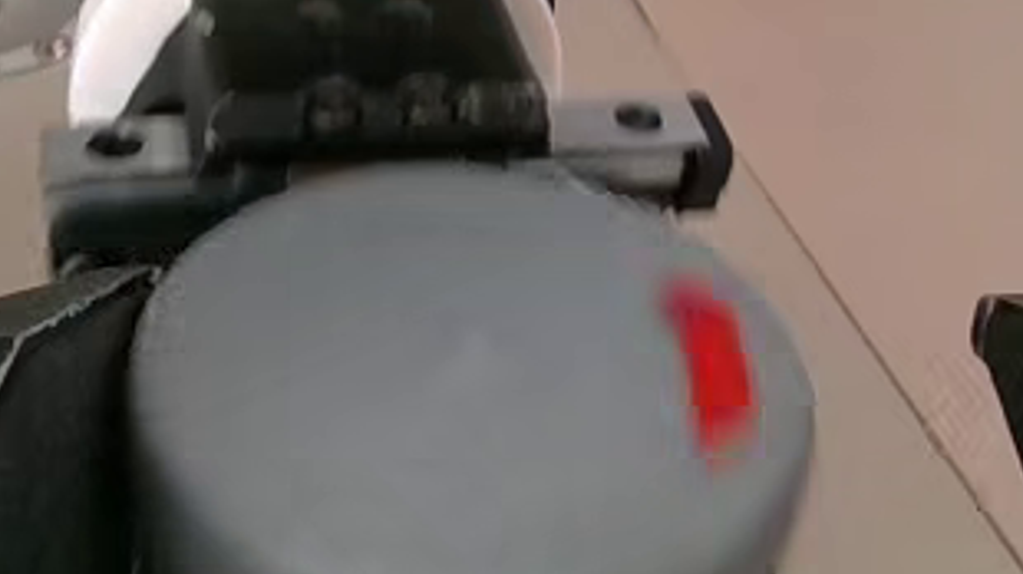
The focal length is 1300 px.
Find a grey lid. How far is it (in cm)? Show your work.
Pixel: (430, 466)
Edge pixels: (139, 439), (811, 405)
Size in the image = √((811 − 139)² + (439 − 405)²) = 673 px
Real size ≈ 4.6 cm
Depth = focal length × real size / size in the image = 1300 × 4.6 / 673 = 8.9 cm
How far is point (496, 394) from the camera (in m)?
0.087
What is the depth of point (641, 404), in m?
0.087
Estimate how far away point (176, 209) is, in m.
0.134
